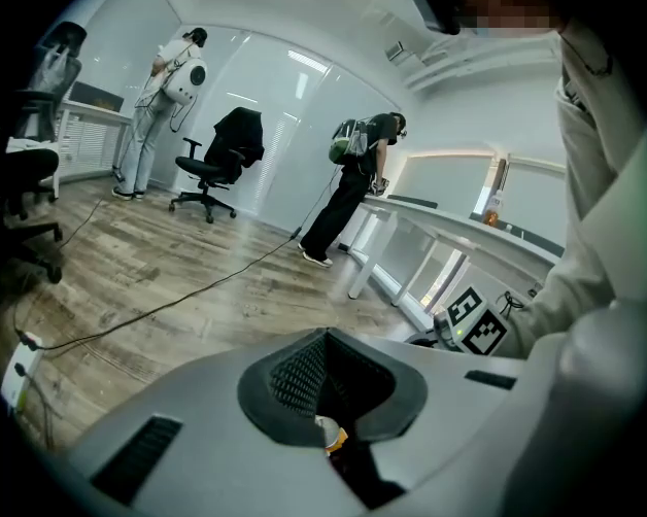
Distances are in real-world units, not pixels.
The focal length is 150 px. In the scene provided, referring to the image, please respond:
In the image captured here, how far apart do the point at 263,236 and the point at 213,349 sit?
1.232 metres

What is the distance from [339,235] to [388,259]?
82.8 centimetres

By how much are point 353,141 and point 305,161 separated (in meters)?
0.844

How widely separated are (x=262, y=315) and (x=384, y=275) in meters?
1.567

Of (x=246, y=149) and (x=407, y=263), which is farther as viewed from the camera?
(x=407, y=263)

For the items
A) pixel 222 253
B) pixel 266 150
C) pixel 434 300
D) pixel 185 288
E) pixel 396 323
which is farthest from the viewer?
pixel 266 150

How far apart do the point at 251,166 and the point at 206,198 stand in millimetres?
657

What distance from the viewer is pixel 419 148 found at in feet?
5.262

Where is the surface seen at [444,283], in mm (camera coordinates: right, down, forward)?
(1108, 236, 1210)

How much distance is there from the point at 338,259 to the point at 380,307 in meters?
0.869

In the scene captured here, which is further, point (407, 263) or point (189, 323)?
point (407, 263)

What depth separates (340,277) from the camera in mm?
1431

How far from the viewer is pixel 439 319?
0.656 feet

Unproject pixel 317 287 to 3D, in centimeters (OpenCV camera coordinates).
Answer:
(-4.0, 20.9, 109.3)

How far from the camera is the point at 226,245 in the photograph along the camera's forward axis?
1032 mm

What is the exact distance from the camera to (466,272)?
107.5 centimetres

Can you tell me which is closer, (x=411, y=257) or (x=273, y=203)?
(x=411, y=257)

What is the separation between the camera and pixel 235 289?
2.330ft

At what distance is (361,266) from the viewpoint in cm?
210.2

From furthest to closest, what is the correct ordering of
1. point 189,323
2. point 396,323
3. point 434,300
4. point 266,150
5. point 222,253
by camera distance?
point 266,150, point 434,300, point 396,323, point 222,253, point 189,323

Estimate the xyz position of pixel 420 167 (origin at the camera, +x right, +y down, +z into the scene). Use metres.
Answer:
(1.299, -1.218, 1.698)

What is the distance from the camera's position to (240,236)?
1.266 meters

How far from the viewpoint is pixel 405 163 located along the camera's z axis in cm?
198.7
